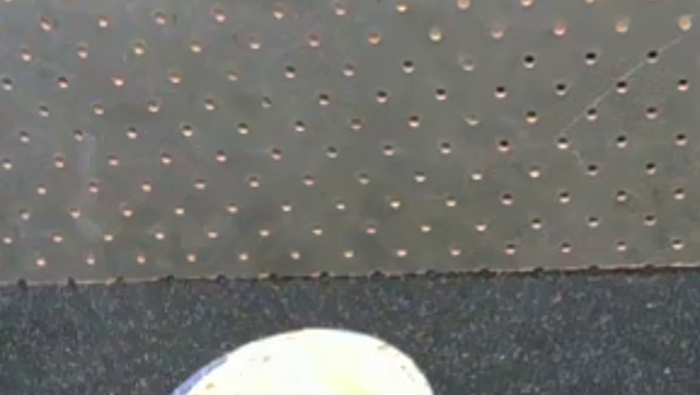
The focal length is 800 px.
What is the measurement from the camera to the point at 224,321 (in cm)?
38.1

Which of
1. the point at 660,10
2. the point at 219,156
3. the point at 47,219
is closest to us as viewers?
the point at 660,10

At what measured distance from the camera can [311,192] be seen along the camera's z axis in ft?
1.240

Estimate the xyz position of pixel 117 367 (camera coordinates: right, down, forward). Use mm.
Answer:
(-97, 73, 368)

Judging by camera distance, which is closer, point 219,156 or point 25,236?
point 219,156

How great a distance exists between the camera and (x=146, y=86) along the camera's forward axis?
1.226ft

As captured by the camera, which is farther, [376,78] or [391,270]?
[391,270]

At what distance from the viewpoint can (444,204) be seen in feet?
1.191

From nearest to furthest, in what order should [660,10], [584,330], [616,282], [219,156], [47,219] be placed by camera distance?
[660,10]
[584,330]
[616,282]
[219,156]
[47,219]

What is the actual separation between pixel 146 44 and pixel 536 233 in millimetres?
190

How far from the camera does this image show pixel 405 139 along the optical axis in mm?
353

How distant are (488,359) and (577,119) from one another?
0.108 meters

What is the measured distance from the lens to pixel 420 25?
1.075ft

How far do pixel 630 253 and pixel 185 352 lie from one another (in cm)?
20.3

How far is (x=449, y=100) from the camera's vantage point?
33.9cm

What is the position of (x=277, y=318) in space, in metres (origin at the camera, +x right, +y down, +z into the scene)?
(-0.031, 0.055, 0.375)

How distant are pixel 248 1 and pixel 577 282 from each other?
0.189m

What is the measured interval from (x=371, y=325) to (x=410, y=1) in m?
0.141

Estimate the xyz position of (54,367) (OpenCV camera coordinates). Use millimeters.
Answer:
(-125, 74, 377)

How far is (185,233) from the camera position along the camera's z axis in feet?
1.328

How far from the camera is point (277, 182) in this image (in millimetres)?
380

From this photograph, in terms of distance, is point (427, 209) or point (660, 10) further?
point (427, 209)

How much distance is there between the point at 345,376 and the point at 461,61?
5.39 inches
